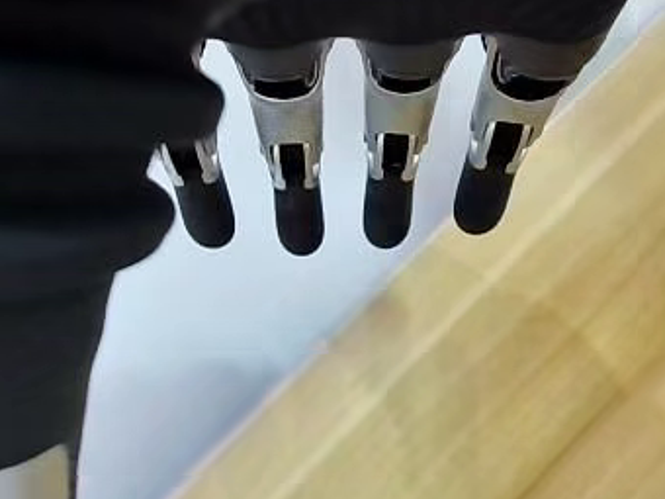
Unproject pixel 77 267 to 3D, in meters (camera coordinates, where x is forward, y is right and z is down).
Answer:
(0.062, -0.025, 0.002)

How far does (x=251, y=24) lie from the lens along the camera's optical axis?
0.087 m

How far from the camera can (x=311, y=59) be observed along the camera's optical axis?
11.1 cm

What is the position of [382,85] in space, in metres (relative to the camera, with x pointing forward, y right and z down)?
(0.140, 0.011, -0.035)

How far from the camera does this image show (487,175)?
0.155 meters

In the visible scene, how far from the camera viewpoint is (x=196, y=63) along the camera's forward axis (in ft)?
0.224

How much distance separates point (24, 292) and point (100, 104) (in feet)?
0.061

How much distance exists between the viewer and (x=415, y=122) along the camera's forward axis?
15.2 centimetres

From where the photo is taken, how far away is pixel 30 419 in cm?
6.2

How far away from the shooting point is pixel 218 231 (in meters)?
0.176

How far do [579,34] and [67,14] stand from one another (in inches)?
2.85

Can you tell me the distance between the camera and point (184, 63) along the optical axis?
0.215 ft

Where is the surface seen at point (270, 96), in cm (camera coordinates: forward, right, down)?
(13.5, -1.2, -3.1)

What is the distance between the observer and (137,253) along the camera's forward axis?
0.223ft
